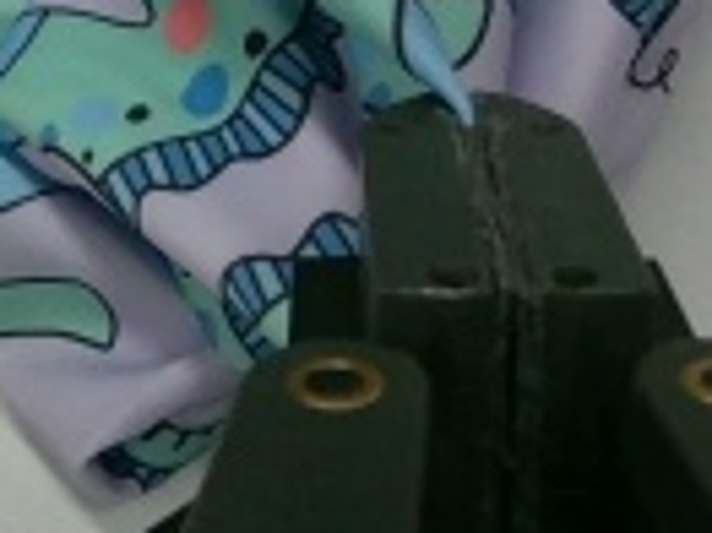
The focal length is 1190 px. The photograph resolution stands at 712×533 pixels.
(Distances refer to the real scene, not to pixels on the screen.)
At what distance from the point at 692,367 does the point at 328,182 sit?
0.058 m

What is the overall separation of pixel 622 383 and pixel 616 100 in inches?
2.61

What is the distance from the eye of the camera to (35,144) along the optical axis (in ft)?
0.454

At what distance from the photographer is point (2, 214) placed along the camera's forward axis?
0.464 feet

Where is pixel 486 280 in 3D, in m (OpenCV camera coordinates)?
(0.009, 0.001, 0.081)

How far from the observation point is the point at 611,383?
0.265 ft

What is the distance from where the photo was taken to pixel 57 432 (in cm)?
13.6

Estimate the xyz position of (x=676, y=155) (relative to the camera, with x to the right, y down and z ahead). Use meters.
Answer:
(0.044, -0.015, 0.160)

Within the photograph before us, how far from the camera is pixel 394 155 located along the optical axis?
0.327 ft

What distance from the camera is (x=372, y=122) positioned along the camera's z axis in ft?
0.367

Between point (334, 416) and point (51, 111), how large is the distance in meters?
0.083

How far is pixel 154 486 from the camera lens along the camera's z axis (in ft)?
0.458

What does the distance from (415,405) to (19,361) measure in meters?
0.085

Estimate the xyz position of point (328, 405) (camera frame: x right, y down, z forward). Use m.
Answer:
(-0.002, 0.008, 0.071)

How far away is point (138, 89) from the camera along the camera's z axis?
13.8 cm

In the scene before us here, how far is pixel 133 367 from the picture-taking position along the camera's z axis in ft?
0.454

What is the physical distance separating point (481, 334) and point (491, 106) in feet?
0.139
